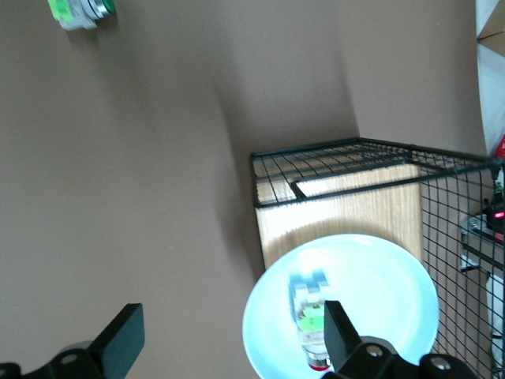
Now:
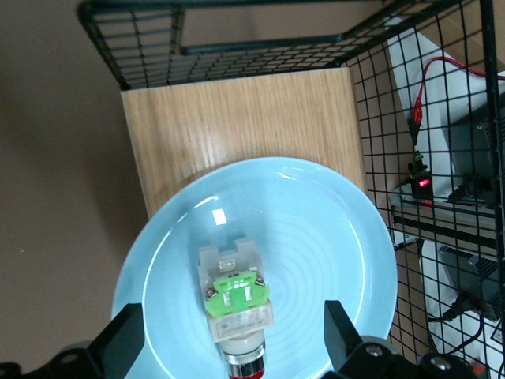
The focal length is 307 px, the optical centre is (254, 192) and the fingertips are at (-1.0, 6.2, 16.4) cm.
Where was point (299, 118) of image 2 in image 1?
[372, 200]
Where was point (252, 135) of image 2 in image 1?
[336, 211]
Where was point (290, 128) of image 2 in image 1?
[364, 206]
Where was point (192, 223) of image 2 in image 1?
[291, 269]
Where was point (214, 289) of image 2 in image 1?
[303, 314]
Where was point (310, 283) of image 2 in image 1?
[371, 310]
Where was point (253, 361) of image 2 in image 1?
[324, 359]
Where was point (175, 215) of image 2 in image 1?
[282, 266]
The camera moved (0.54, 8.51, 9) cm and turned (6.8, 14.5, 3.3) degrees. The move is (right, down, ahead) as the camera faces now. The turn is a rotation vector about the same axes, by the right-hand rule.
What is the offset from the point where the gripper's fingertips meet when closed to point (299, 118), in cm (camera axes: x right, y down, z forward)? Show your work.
Match in image 1: (372, 200)
Lens distortion: small
Without the rotation = (372, 200) rotated by (-6.8, -14.5, -3.3) degrees = (291, 231)
Disparity in y = 231 - 118 = 113 px
Pixels from centre = 231 - 192 = 39 px
Depth = (focal length · move down - pixels from centre · move ahead) / disparity = (307 · 8.51 - 39 · 9) / 113 = (2612.57 - 351) / 113 = 2261.57 / 113 = 20.0 cm
Right of the camera = (x - centre x) · depth / focal length = (299 - 254) · 20.0 / 307 = 2.9 cm
Down from the camera = (y - centre y) · depth / focal length = (118 - 192) · 20.0 / 307 = -4.8 cm
Offset = (right, down, depth) - fingertips = (2.9, -4.8, 20.0) - (-1.0, 6.2, 16.4) = (3.9, -11.0, 3.6) cm
Between the fingers? no
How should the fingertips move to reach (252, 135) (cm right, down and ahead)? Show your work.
Match in image 1: (336, 211)
Lens distortion: small
Without the rotation = (336, 211) rotated by (-6.8, -14.5, -3.3) degrees = (259, 244)
Disparity in y = 244 - 135 = 109 px
Pixels from centre = 244 - 192 = 52 px
Depth = (focal length · move down - pixels from centre · move ahead) / disparity = (307 · 8.51 - 52 · 9) / 109 = (2612.57 - 468) / 109 = 2144.57 / 109 = 19.7 cm
Right of the camera = (x - centre x) · depth / focal length = (252 - 254) · 19.7 / 307 = -0.1 cm
Down from the camera = (y - centre y) · depth / focal length = (135 - 192) · 19.7 / 307 = -3.7 cm
Offset = (right, down, depth) - fingertips = (-0.1, -3.7, 19.7) - (-1.0, 6.2, 16.4) = (0.9, -9.9, 3.3) cm
Between the fingers? no
